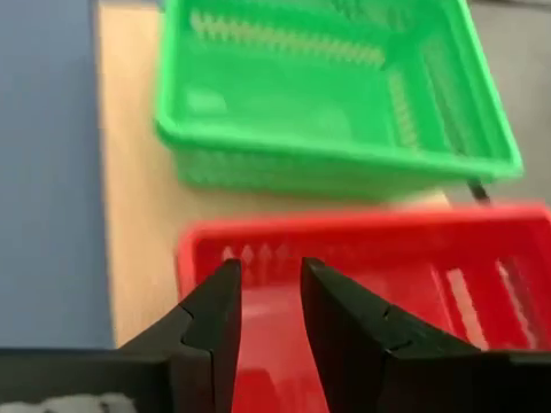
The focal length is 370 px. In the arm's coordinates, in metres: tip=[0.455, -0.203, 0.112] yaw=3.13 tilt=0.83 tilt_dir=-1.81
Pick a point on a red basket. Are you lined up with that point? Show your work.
Red basket: pixel (517, 275)
Spot straight below the gripper: (209, 321)
Offset right in the picture ~ 0.104 m
Offset up in the picture ~ 0.007 m
Picture right, in the arm's axes = (cos(yaw), sin(yaw)) = (cos(3.13), sin(3.13)) = (-1.000, 0.012)
Picture up, in the arm's axes = (-sin(yaw), cos(yaw)) = (-0.012, -1.000)
Move = offset right * picture right + offset up * picture up = 0.104 * (-1.000, 0.012) + 0.007 * (-0.012, -1.000) = (-0.104, -0.006) m
Goal = tip + move = (0.455, -0.203) + (-0.104, -0.006) = (0.351, -0.209) m
Length of the move = sqrt((-0.104)**2 + (-0.006)**2) = 0.104 m
Lined up (within 0.02 m)? 0.104 >= 0.02, so no
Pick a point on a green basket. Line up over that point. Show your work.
Green basket: pixel (328, 95)
Spot straight below the gripper: (209, 321)
Offset right in the picture ~ 0.056 m
Offset up in the picture ~ 0.119 m
Picture right, in the arm's axes = (cos(yaw), sin(yaw)) = (cos(3.13), sin(3.13)) = (-1.000, 0.012)
Picture up, in the arm's axes = (-sin(yaw), cos(yaw)) = (-0.012, -1.000)
Move = offset right * picture right + offset up * picture up = 0.056 * (-1.000, 0.012) + 0.119 * (-0.012, -1.000) = (-0.057, -0.118) m
Goal = tip + move = (0.455, -0.203) + (-0.057, -0.118) = (0.398, -0.321) m
Length of the move = sqrt((-0.057)**2 + (-0.118)**2) = 0.131 m
Lined up before the move (within 0.02 m)? 0.131 >= 0.02, so no
